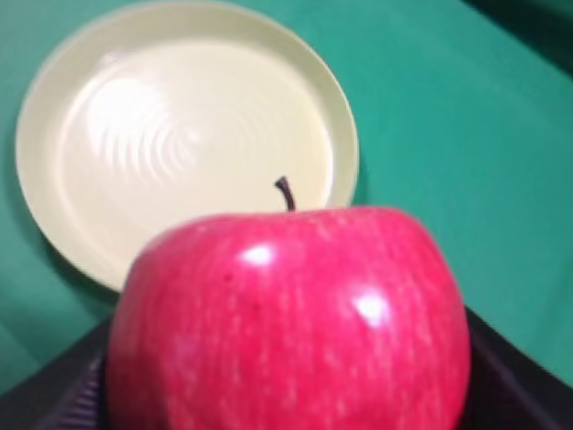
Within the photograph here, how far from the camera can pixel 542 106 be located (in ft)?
1.10

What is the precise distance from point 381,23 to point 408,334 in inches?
12.57

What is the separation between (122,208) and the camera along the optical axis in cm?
26.2

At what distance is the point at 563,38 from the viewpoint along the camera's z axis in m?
0.35

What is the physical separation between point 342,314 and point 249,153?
22.2 cm

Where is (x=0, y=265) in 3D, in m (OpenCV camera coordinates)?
(-0.143, 0.025, 0.247)

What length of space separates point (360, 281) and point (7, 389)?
213mm

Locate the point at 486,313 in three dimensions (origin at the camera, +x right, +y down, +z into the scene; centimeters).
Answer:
(11.0, 5.4, 26.9)

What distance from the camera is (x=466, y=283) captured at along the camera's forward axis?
10.82 inches

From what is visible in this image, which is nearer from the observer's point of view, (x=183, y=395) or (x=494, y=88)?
(x=183, y=395)

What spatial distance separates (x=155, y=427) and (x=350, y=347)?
31 mm

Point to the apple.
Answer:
(291,327)

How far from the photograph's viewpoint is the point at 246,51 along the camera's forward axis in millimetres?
308

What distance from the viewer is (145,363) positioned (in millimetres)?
75

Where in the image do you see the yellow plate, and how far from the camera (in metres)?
(176,140), 0.283 metres

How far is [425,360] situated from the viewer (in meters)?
0.08

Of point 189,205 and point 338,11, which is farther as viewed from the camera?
point 338,11

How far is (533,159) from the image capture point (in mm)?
316

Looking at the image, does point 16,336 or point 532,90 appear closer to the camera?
point 16,336
